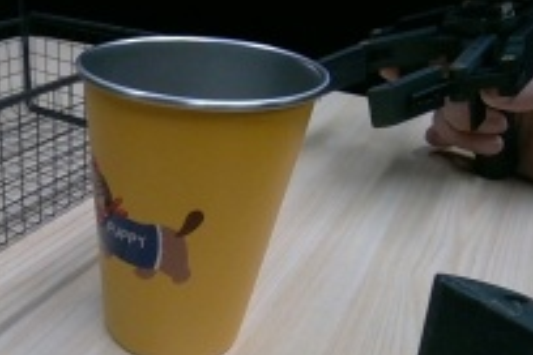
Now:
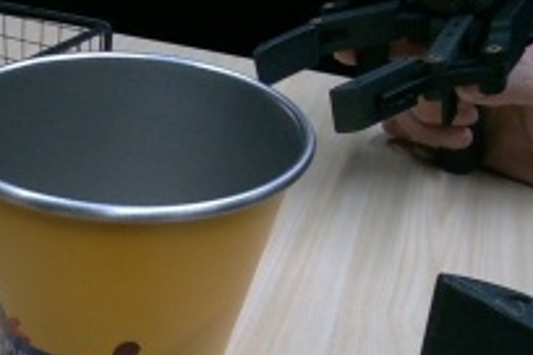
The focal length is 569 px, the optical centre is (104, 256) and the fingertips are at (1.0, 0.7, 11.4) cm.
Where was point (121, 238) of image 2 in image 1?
[196, 122]
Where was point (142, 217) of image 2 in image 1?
[211, 107]
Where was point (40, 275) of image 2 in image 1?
[140, 155]
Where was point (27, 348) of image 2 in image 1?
[124, 222]
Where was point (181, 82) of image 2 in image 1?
[241, 59]
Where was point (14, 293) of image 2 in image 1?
[120, 175]
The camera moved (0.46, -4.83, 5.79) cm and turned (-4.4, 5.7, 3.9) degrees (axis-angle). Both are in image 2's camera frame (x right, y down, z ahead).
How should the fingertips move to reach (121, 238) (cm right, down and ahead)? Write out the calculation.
In image 1: (196, 122)
Lens distortion: small
Without the rotation = (196, 122) rotated by (4.4, -5.7, -3.9) degrees = (129, 72)
Shift in y = 72 - 238 = -166 px
Pixels from centre = 72 - 256 = -184 px
Depth = (focal length · move down - pixels from centre · move ahead) / shift = (569 · (-4.83) - (-184) · 5.79) / (-166) = (-2748.27 - (-1065.36)) / (-166) = -1682.91 / (-166) = 10.1 cm
Right of the camera = (x - centre x) · depth / focal length = (121 - 104) · 10.1 / 569 = 0.3 cm
Down from the camera = (y - centre y) · depth / focal length = (238 - 256) · 10.1 / 569 = -0.3 cm
Offset = (right, down, depth) - fingertips = (0.3, -0.3, 10.1) - (1.0, 0.7, 11.4) = (-0.7, -1.0, -1.3) cm
Between the fingers? maybe
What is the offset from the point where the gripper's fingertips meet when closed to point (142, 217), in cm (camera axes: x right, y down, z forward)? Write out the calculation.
In image 1: (211, 107)
Lens distortion: small
Without the rotation = (211, 107) rotated by (4.4, -5.7, -3.9) degrees = (143, 56)
Shift in y = 56 - 217 = -161 px
Pixels from centre = 56 - 256 = -200 px
Depth = (focal length · move down - pixels from centre · move ahead) / shift = (569 · (-4.83) - (-200) · 5.79) / (-161) = (-2748.27 - (-1158)) / (-161) = -1590.27 / (-161) = 9.9 cm
Right of the camera = (x - centre x) · depth / focal length = (142 - 104) · 9.9 / 569 = 0.7 cm
Down from the camera = (y - centre y) · depth / focal length = (217 - 256) · 9.9 / 569 = -0.7 cm
Offset = (right, down, depth) - fingertips = (0.7, -0.7, 9.9) - (1.0, 0.7, 11.4) = (-0.3, -1.4, -1.5) cm
Between the fingers? maybe
